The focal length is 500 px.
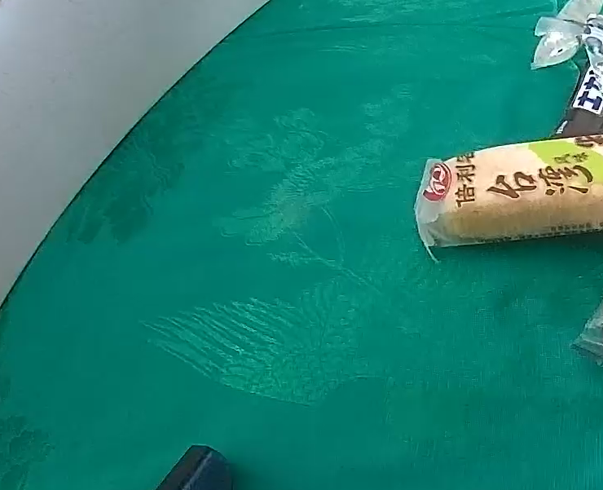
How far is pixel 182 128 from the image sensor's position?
237 millimetres

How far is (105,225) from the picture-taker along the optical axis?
0.20 m

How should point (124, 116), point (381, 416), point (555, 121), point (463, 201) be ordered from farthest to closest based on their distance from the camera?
point (124, 116) > point (555, 121) > point (463, 201) > point (381, 416)

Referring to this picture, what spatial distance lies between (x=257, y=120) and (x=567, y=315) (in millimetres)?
160

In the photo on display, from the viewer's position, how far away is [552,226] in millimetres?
130

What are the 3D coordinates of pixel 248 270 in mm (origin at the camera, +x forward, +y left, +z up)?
(160, 17, -8)

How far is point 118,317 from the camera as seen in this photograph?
0.16 metres

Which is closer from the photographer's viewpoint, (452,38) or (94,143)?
(94,143)

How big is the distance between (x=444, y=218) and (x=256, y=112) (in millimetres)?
124

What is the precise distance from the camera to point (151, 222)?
0.19m

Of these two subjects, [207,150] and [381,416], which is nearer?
[381,416]

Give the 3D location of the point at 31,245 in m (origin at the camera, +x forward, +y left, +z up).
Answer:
(0.195, 0.119, 0.003)

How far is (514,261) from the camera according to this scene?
0.455ft

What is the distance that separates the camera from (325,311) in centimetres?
14.2

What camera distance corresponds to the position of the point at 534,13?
0.27 m

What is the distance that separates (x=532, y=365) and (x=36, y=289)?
0.591 ft

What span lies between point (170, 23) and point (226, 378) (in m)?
0.21

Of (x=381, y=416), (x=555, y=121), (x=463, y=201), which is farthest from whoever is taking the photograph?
(x=555, y=121)

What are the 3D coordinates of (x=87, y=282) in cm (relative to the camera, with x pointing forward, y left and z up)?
(17.6, 8.1, -1.1)

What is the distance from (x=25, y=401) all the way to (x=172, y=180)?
105mm

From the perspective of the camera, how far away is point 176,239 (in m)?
0.18

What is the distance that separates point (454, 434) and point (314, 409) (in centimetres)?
3.5

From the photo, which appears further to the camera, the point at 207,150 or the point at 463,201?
the point at 207,150
